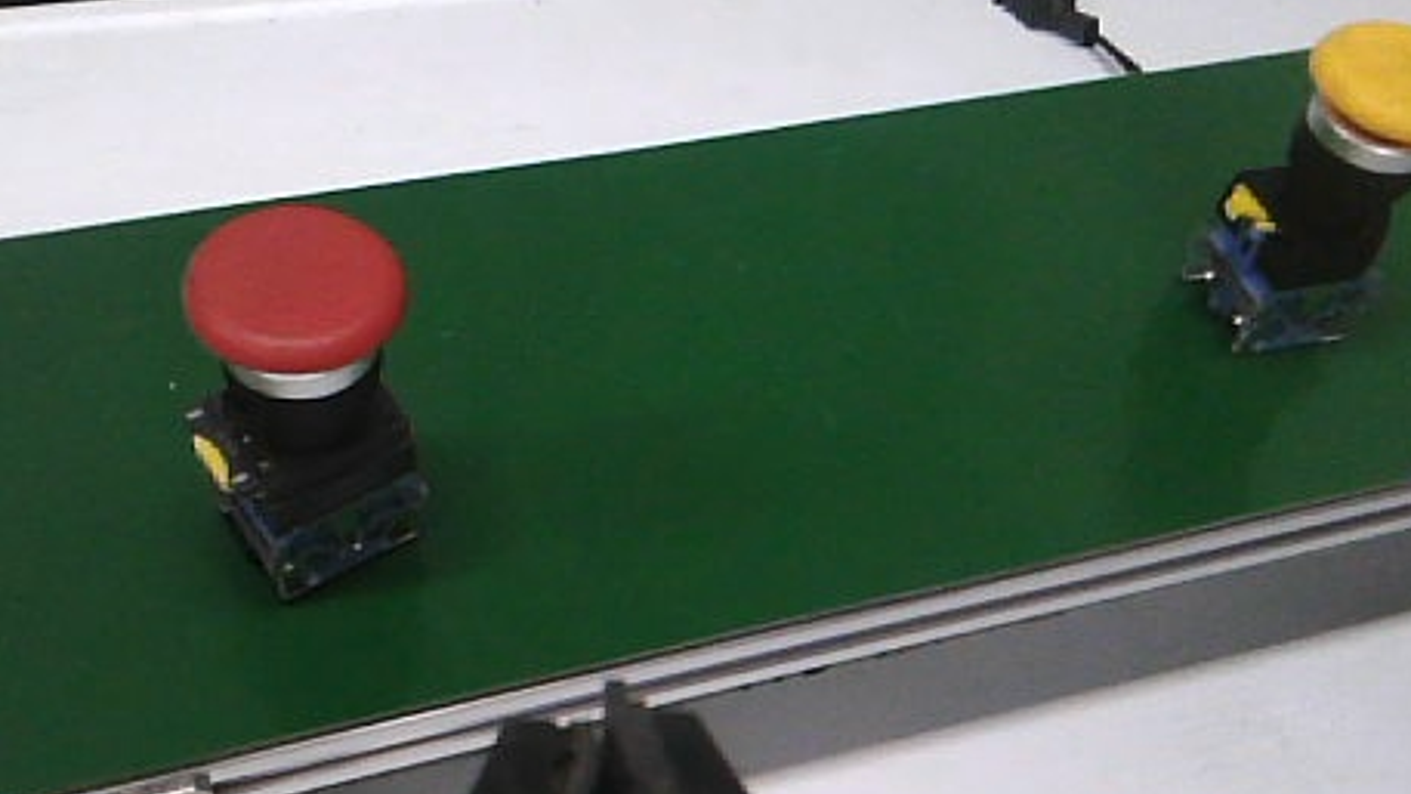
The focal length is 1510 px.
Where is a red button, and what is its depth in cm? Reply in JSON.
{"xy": [291, 288], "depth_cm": 26.1}
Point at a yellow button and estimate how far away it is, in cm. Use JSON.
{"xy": [1397, 81], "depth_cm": 32.6}
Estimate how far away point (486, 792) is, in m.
0.105
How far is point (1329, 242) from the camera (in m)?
0.353
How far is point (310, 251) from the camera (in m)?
0.266
